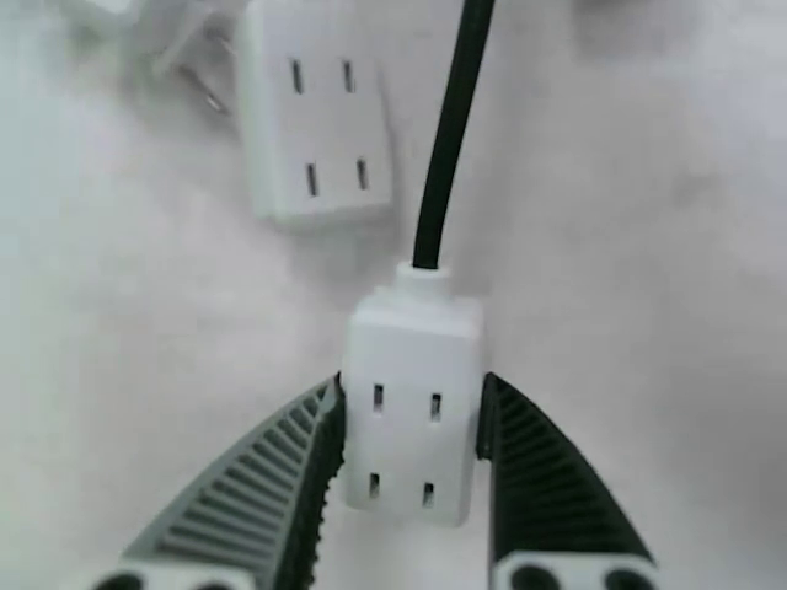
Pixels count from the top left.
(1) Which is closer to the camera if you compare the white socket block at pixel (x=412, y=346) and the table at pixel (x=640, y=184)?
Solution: The white socket block, I think.
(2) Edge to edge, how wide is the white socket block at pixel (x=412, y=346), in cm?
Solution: 2.8 cm wide.
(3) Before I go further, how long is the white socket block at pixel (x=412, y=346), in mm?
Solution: Around 51 mm, longest side.
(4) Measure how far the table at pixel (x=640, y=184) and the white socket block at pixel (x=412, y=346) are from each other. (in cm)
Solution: Roughly 7.2 cm in a straight line.
